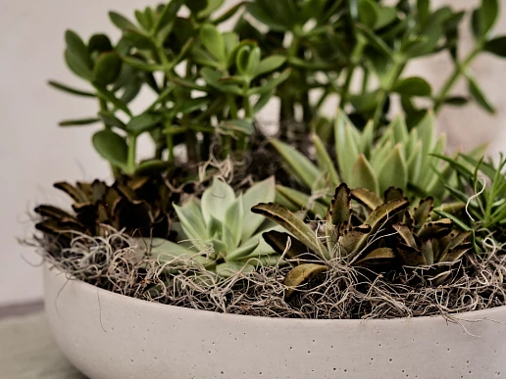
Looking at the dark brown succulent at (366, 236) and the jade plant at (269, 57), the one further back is the jade plant.
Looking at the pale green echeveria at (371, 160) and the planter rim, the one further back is the pale green echeveria.
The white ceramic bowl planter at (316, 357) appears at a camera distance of 92.9 centimetres.
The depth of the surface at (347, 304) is 93.1 centimetres.
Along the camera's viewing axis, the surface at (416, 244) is 95.1 centimetres out.
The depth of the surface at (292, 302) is 94.5 centimetres.
